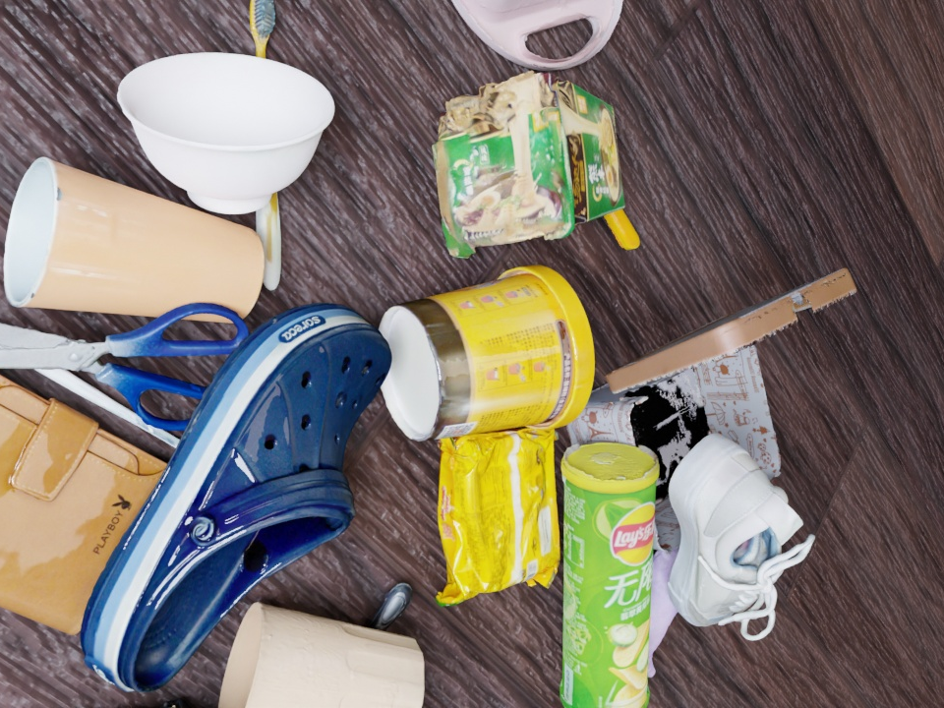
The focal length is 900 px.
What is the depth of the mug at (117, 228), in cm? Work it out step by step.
Edges: (5, 233), (264, 256)
Physical size across the view ≈ 14.5 cm
Size in the image = sqrt((264 - 5)^2 + (256 - 233)^2) = 260 px
Depth = focal length * physical size / size in the image = 900 * 14.5 / 260 = 50.2 cm
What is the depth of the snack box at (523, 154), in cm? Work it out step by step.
Edges: (433, 165), (619, 165)
Physical size across the view ≈ 13.7 cm
Size in the image = 619 - 433 = 186 px
Depth = focal length * physical size / size in the image = 900 * 13.7 / 186 = 66.3 cm
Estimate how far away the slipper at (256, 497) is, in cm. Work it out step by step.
Edges: (354, 311), (138, 691)
Physical size across the view ≈ 25.1 cm
Size in the image = sqrt((354 - 138)^2 + (691 - 311)^2) = 437 px
Depth = focal length * physical size / size in the image = 900 * 25.1 / 437 = 51.7 cm
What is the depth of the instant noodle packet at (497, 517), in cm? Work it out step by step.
Edges: (497, 432), (497, 591)
Physical size across the view ≈ 11.9 cm
Size in the image = 591 - 432 = 159 px
Depth = focal length * physical size / size in the image = 900 * 11.9 / 159 = 67.4 cm
